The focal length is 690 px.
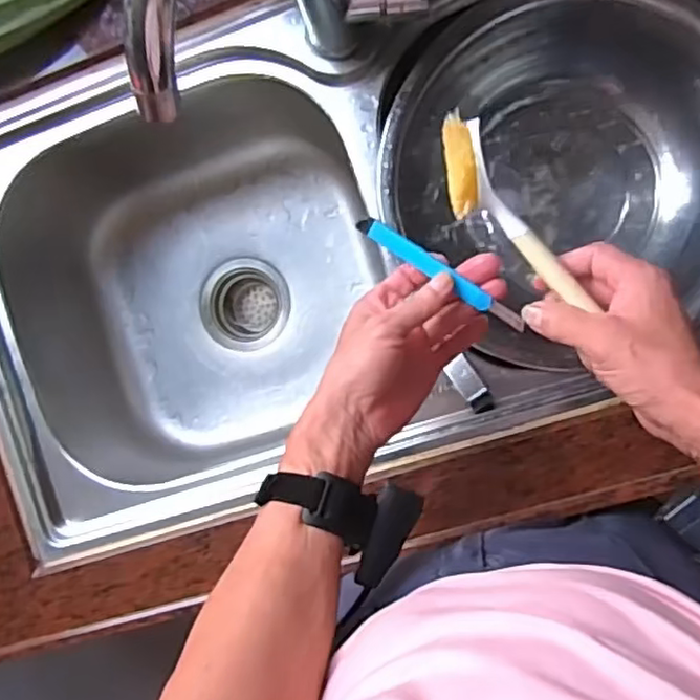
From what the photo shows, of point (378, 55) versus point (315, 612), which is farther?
point (378, 55)

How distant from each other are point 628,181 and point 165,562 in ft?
1.84

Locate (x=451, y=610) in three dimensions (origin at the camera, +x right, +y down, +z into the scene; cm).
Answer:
(5.4, 14.0, 36.0)

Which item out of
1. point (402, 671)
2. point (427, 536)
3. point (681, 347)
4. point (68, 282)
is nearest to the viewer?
point (402, 671)

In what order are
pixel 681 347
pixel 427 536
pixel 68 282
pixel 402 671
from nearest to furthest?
pixel 402 671 < pixel 681 347 < pixel 427 536 < pixel 68 282

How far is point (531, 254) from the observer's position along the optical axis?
0.47 m

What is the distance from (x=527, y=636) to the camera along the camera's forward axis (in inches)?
12.68

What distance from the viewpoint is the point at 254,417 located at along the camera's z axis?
821mm

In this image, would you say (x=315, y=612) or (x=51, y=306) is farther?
(x=51, y=306)

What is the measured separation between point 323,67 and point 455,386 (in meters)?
0.31

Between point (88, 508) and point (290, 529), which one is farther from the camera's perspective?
point (88, 508)

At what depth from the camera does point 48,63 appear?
2.182 ft

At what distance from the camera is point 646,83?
0.64 m

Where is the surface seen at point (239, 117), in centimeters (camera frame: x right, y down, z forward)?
(-12.1, -24.8, 78.1)

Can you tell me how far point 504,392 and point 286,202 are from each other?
1.201 feet

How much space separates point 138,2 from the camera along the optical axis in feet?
1.08

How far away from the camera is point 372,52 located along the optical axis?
629 mm

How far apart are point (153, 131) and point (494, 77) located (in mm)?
363

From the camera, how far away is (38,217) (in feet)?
2.41

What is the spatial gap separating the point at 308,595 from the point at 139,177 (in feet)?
1.86

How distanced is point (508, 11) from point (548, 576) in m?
0.48

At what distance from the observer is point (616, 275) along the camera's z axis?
1.456 feet

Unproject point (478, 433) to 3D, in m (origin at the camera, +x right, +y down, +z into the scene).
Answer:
(0.111, 0.075, 0.599)
